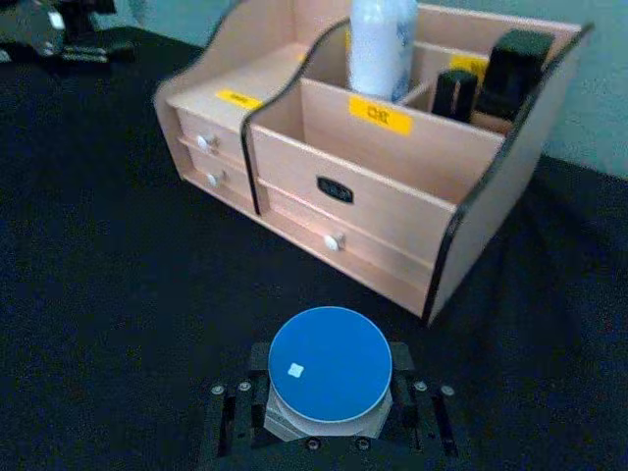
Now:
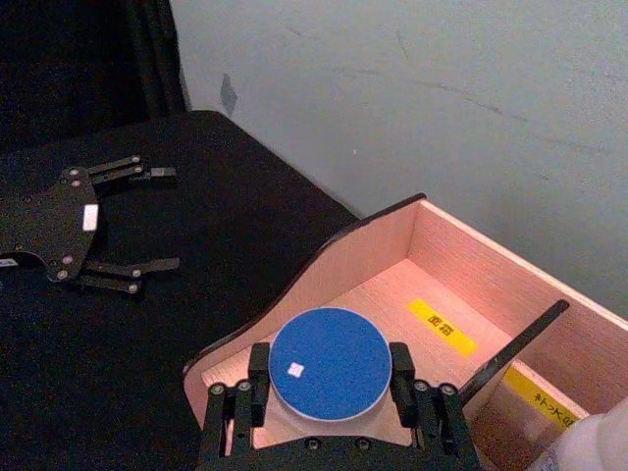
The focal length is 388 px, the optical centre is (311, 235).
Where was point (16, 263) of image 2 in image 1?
[9, 58]
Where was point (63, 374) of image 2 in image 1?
[58, 175]
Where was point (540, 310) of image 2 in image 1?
hidden
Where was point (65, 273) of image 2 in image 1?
[50, 51]
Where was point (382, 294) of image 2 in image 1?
[279, 57]
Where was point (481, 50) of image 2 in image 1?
out of view
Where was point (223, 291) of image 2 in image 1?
hidden
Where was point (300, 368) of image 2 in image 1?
moved
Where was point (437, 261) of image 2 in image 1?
[312, 30]
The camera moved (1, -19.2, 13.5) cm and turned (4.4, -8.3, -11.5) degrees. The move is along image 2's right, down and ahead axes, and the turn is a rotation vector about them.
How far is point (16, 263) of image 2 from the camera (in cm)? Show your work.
Match in image 1: (9, 58)
Lens distortion: small
With the camera's turn undone = (9, 58) rotated by (-4.4, 8.3, 11.5) degrees = (131, 62)
Parallax in y = 62 - 263 = -201 px
Pixels from centre = 62 - 235 = -173 px
Depth = (focal length * move down - pixels from centre * move ahead) / parallax = (388 * (-19.2) - (-173) * 13.5) / (-201) = (-7449.6 - (-2335.5)) / (-201) = -5114.1 / (-201) = 25.4 cm
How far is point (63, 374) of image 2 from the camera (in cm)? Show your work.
Match in image 1: (58, 175)
Lens distortion: small
With the camera's turn undone = (58, 175) rotated by (-4.4, 8.3, 11.5) degrees = (146, 169)
Parallax in y = 169 - 374 = -205 px
Pixels from centre = 169 - 235 = -66 px
Depth = (focal length * move down - pixels from centre * move ahead) / parallax = (388 * (-19.2) - (-66) * 13.5) / (-205) = (-7449.6 - (-891)) / (-205) = -6558.6 / (-205) = 32.0 cm
